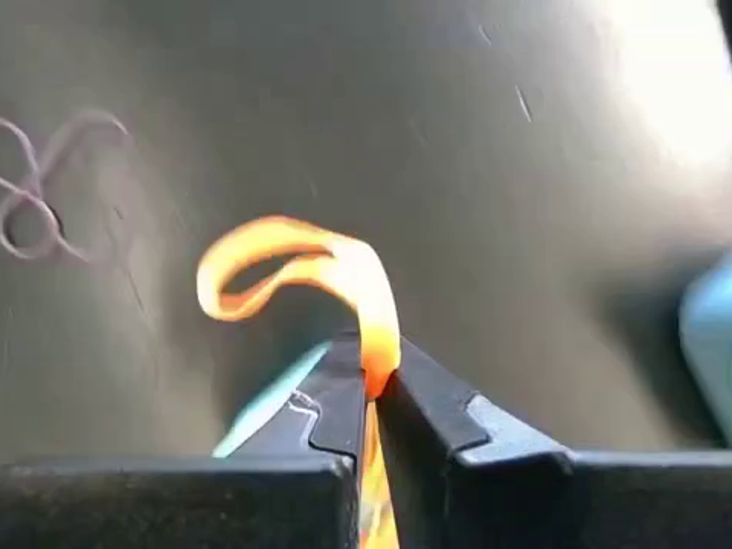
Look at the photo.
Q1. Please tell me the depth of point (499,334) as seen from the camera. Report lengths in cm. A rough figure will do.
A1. roughly 29 centimeters

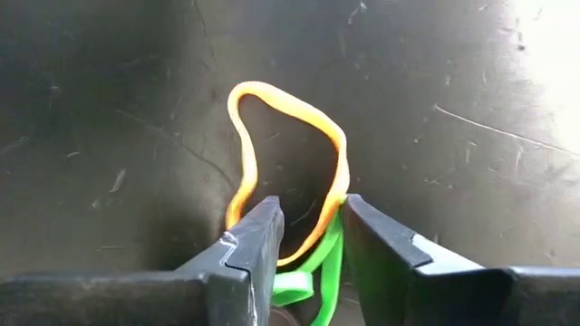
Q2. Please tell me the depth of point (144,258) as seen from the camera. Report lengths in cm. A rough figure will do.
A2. roughly 11 centimeters

